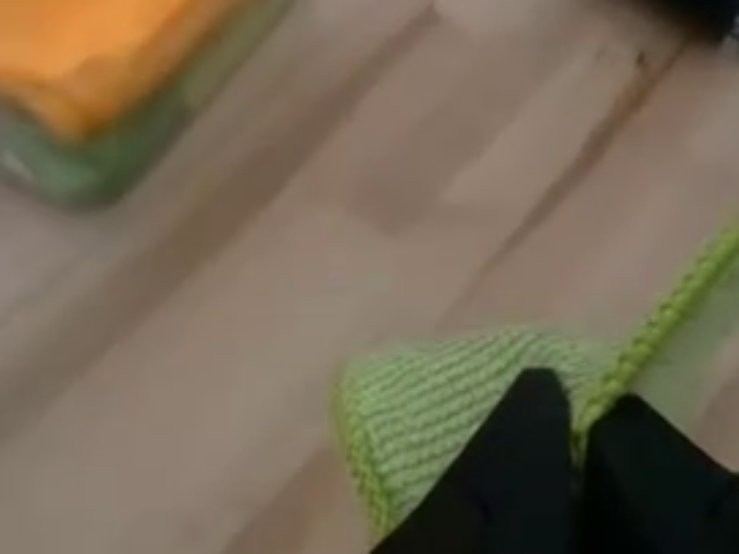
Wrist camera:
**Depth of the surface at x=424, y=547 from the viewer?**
Approximately 0.064 m

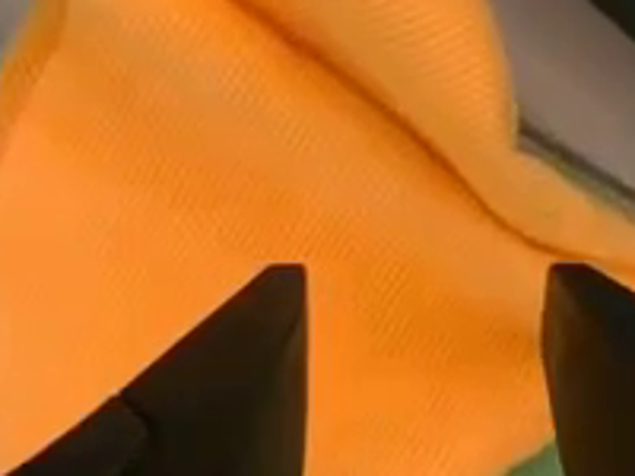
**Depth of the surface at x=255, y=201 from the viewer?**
Approximately 0.236 m

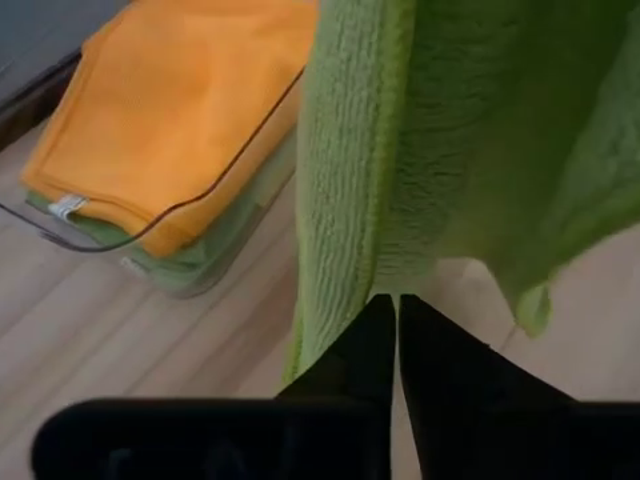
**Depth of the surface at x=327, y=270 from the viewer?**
Approximately 0.117 m

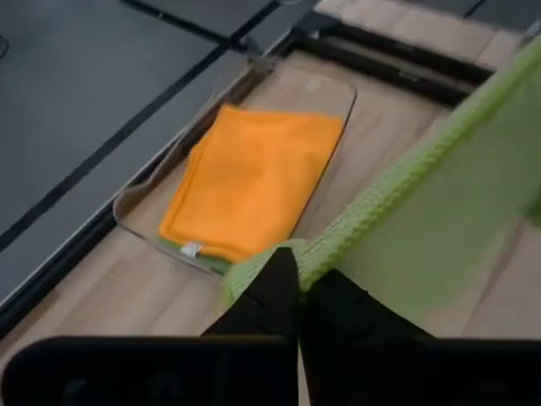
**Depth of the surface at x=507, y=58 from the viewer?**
Approximately 0.533 m

